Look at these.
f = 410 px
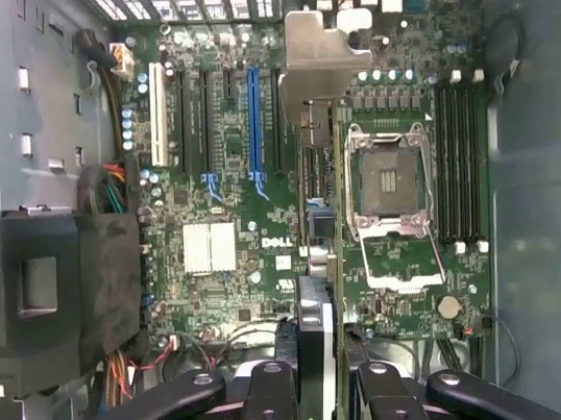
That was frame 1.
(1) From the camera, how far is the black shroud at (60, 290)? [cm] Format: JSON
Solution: {"result_cm": 23.8}
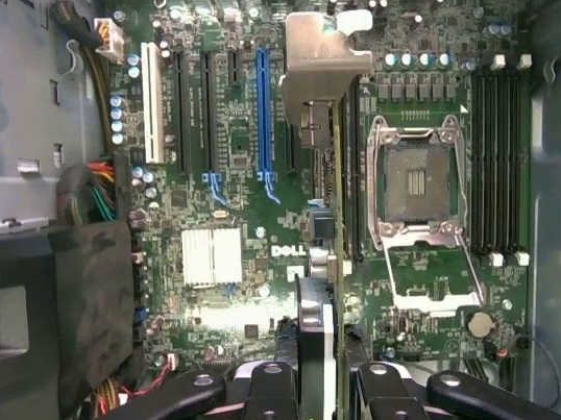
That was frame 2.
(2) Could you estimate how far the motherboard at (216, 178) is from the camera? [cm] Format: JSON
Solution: {"result_cm": 30.9}
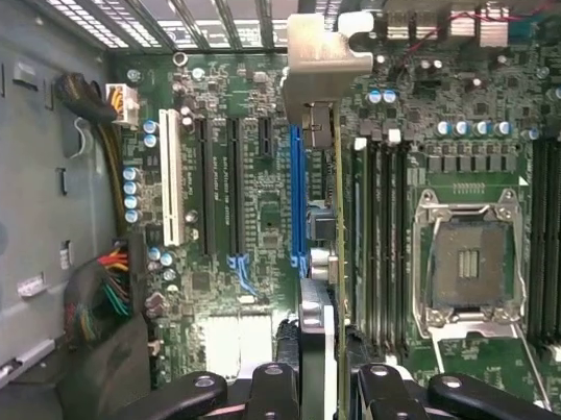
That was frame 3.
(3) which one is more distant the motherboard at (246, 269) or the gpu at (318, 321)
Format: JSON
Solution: {"result": "motherboard"}
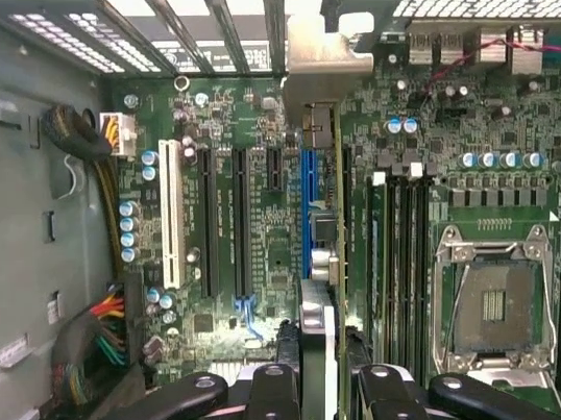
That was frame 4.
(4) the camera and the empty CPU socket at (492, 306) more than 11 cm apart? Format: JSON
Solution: {"result": true}
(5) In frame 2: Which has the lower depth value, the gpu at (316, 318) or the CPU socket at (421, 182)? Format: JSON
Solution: {"result": "gpu"}
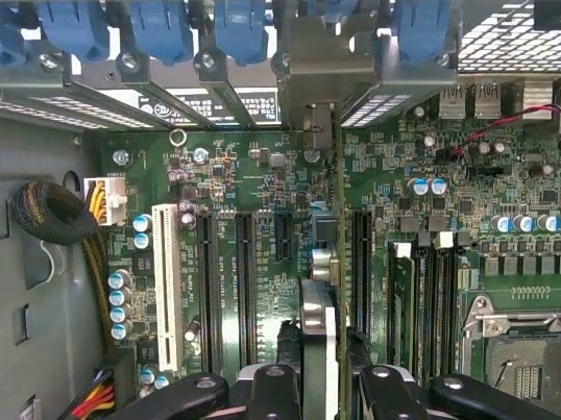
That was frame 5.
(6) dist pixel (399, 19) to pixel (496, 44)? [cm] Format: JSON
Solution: {"result_cm": 6.5}
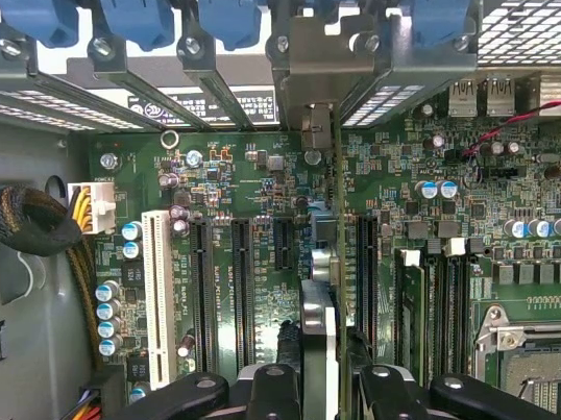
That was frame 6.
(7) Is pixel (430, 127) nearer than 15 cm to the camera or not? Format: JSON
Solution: {"result": false}
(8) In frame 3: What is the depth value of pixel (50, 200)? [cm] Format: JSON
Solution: {"result_cm": 20.7}
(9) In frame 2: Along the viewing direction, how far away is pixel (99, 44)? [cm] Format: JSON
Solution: {"result_cm": 26.8}
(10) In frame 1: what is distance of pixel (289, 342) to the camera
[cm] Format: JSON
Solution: {"result_cm": 13.4}
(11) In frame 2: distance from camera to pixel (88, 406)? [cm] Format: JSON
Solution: {"result_cm": 26.2}
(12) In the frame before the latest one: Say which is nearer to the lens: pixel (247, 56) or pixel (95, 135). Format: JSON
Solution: {"result": "pixel (247, 56)"}
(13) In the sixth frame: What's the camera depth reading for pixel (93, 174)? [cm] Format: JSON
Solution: {"result_cm": 20.4}
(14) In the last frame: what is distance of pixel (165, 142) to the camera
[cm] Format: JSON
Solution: {"result_cm": 20.3}
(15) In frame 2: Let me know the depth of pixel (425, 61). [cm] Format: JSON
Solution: {"result_cm": 29.9}
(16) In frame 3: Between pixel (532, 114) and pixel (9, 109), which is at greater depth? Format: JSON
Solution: {"result": "pixel (532, 114)"}
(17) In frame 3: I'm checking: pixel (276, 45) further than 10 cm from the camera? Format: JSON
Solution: {"result": true}
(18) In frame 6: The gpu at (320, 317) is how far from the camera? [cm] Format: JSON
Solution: {"result_cm": 13.4}
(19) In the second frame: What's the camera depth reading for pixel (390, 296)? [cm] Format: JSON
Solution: {"result_cm": 31.9}
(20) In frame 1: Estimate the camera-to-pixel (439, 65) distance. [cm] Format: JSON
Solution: {"result_cm": 35.7}
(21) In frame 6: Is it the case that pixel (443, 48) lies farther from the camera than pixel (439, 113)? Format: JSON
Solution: {"result": false}
